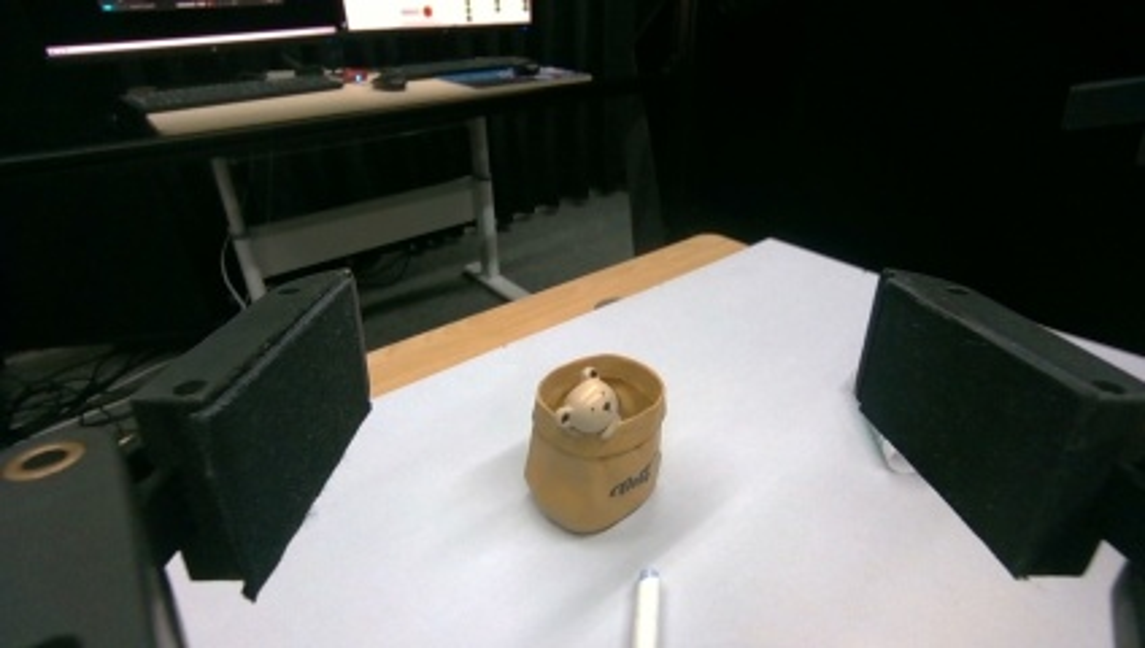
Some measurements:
1. Before the grasp: does the cup located at (598, 444) fit within a 10 cm grip aperture?
[A] No [B] Yes
B
2. Estimate how far from the lens the cup located at (598, 444) is.
[A] 15.1 cm [B] 65.1 cm [C] 7.3 cm [D] 31.4 cm
D
